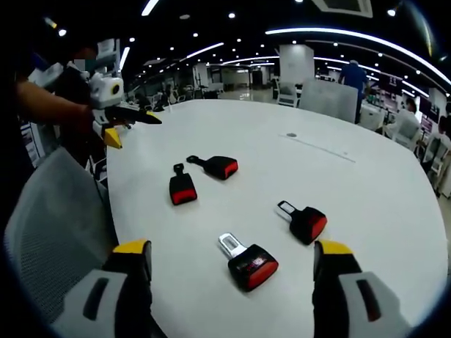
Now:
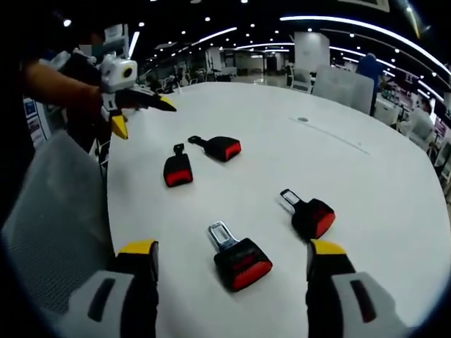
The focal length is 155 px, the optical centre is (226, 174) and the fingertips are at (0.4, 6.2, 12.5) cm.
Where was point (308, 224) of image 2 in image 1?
[304, 229]
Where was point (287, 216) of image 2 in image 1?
[285, 224]
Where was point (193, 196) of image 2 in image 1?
[199, 212]
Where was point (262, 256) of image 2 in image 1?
[270, 258]
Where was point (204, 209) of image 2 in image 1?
[211, 224]
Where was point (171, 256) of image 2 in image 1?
[185, 266]
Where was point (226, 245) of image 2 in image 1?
[236, 252]
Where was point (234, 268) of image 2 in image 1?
[247, 270]
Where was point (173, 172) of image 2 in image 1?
[178, 191]
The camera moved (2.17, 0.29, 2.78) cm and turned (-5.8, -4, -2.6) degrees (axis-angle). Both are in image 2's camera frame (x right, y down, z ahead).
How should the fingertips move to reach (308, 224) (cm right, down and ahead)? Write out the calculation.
Same point in image 1: (304, 229)
Lens distortion: too large to triangulate
Depth by eye: about 15.7 cm
Right of the camera: about 9.6 cm
Down from the camera: about 5.9 cm
Offset = (right, down, depth) - fingertips = (9.6, 5.9, 15.7) - (0.4, 6.2, 12.5) = (9.2, -0.3, 3.2) cm
Between the fingers? no
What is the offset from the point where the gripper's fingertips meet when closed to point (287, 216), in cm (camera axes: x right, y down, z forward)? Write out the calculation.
Same point in image 1: (285, 224)
Lens distortion: small
Corrected for the turn = (285, 224) rotated by (5.8, 4, 2.6) degrees = (294, 211)
Parallax in x = 294 - 287 = 7 px, too small to triangulate
Depth by eye: about 19.7 cm
Right of the camera: about 8.4 cm
Down from the camera: about 5.8 cm
Offset = (right, down, depth) - fingertips = (8.4, 5.8, 19.7) - (0.4, 6.2, 12.5) = (8.0, -0.4, 7.2) cm
Between the fingers? no
